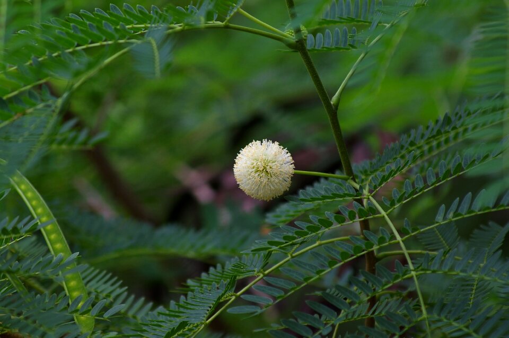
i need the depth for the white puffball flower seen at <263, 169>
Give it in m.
0.288 m
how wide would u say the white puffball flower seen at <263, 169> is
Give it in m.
0.022 m
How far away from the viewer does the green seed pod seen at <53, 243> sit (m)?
0.294 m
